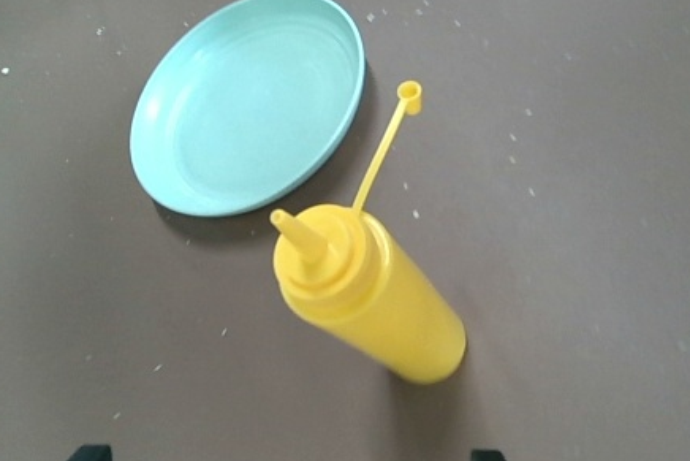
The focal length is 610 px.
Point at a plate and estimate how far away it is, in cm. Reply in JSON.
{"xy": [247, 103], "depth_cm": 47.7}
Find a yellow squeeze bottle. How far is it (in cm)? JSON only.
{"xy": [350, 281], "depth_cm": 21.7}
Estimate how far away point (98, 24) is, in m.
0.615
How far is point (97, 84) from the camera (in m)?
0.575
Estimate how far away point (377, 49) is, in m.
0.455
